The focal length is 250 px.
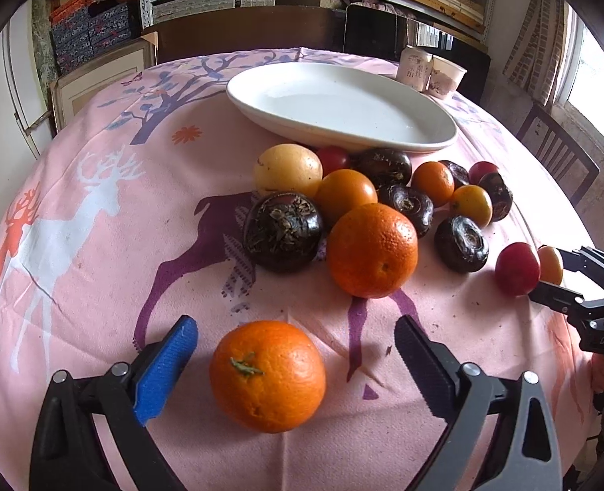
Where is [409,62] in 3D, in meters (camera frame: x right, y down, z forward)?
(0.205, -0.344, 0.333)

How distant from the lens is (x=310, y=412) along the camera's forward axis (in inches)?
2.95

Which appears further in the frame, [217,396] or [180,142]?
[180,142]

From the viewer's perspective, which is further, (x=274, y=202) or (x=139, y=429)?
(x=274, y=202)

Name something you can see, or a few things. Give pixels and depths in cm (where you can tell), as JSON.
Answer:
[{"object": "empty white oval plate", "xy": [378, 141], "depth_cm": 15.3}, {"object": "chair", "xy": [557, 155]}, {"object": "orange", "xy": [267, 377], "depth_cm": 7.1}]

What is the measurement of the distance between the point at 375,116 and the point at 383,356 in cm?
25.4

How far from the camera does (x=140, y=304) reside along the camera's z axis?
0.11 m

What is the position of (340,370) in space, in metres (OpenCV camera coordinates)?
(0.019, 0.059, 0.105)

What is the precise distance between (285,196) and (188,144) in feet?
0.47

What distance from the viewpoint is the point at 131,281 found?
0.12m

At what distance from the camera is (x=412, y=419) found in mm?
88

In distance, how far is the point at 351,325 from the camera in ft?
0.39

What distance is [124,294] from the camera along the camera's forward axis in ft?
0.38

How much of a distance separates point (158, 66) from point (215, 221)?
21.79 inches

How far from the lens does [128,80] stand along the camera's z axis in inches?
14.50

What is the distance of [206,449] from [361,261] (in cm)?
11.2

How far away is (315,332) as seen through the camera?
0.12 metres

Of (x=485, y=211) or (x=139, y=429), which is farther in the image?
(x=485, y=211)
